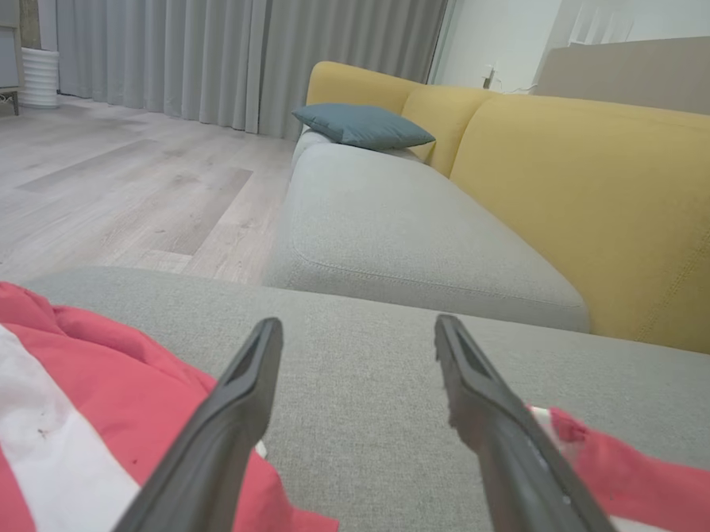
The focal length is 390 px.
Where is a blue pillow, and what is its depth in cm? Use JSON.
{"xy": [360, 126], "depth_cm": 155.3}
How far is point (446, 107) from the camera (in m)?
1.71
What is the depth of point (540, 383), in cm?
33.6
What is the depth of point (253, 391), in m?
0.08
